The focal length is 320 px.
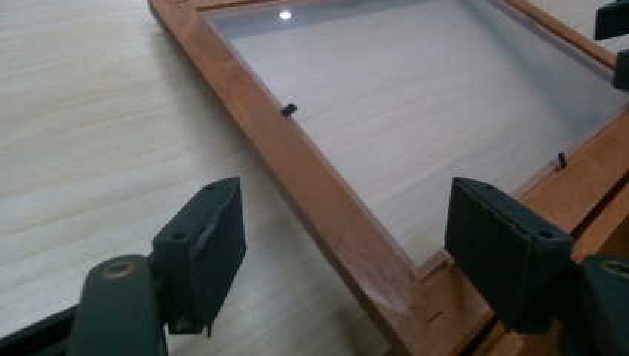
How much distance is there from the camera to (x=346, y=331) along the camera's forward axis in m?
0.129

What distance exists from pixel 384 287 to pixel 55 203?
0.121 meters

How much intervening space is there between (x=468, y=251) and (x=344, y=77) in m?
0.135

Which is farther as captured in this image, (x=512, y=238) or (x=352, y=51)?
(x=352, y=51)

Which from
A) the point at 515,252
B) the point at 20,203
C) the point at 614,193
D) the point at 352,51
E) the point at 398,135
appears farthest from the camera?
the point at 352,51

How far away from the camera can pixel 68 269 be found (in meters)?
0.111

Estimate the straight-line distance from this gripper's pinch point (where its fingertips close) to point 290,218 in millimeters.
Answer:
38

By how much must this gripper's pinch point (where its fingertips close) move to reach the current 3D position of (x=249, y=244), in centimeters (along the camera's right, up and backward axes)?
(-3.6, -2.0, -2.0)

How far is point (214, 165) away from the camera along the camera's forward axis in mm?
144

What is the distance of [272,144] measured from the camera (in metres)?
0.104

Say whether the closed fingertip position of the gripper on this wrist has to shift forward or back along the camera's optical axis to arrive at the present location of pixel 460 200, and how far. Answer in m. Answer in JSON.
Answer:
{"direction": "back", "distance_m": 0.021}

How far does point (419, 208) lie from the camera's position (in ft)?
0.545

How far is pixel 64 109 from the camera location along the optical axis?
0.136m

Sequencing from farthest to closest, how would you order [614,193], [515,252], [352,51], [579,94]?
1. [579,94]
2. [352,51]
3. [614,193]
4. [515,252]

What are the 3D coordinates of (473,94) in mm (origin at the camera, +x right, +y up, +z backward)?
(111, 59, -224)

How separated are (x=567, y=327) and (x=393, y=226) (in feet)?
0.310

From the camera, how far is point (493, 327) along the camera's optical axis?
8.8 cm

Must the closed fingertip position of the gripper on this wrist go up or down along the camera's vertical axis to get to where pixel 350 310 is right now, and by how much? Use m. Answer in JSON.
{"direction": "down", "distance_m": 0.047}

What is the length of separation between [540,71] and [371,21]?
154mm

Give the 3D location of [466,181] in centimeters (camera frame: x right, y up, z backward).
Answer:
(4.5, -0.1, -9.4)

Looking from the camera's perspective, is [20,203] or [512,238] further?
[20,203]

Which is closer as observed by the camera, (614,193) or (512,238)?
(512,238)

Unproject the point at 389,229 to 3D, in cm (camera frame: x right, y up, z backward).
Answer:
(3.6, -2.4, -15.5)

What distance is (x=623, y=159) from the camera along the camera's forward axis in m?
0.150

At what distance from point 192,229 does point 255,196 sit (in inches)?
3.05

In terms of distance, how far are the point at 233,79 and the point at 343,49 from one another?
10.3 centimetres

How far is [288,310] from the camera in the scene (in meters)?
0.126
